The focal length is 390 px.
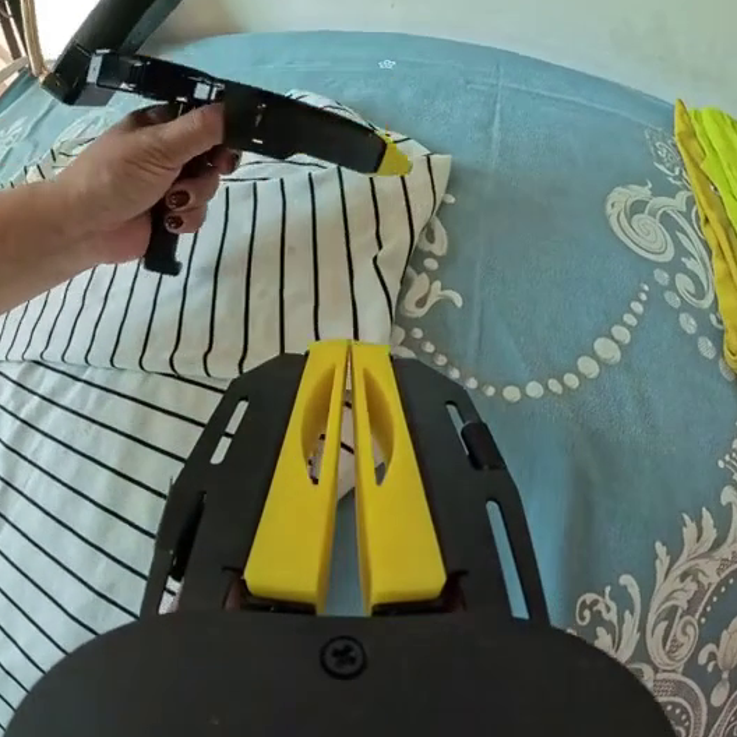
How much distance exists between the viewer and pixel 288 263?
365mm

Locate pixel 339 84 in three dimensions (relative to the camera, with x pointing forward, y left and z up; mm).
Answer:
(525, 39, 454)

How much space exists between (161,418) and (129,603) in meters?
0.154

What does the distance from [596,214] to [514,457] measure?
0.308 metres

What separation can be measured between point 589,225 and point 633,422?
226 mm

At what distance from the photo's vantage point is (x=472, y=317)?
33.6 cm

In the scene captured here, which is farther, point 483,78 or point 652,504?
point 483,78

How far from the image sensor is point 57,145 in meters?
0.489

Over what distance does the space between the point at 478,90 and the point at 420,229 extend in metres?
0.345

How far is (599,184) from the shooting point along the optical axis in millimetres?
410

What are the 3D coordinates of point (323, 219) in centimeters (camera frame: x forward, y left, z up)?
(38.6, 4.6, 15.5)

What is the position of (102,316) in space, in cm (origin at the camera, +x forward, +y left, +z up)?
(34.9, 28.0, 5.4)

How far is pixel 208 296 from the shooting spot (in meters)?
0.352

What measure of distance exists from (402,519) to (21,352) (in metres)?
0.480

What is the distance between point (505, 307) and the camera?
339mm

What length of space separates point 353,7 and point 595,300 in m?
0.784

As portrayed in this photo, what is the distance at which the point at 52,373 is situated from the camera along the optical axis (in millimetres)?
323

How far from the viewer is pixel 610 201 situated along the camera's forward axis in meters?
0.398

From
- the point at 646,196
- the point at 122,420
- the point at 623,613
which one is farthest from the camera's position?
the point at 646,196

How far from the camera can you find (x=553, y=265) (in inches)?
14.08

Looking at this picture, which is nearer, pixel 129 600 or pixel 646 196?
pixel 129 600

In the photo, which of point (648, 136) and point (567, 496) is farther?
point (648, 136)

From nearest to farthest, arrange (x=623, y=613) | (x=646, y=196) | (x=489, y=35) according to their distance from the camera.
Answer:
(x=623, y=613) → (x=646, y=196) → (x=489, y=35)
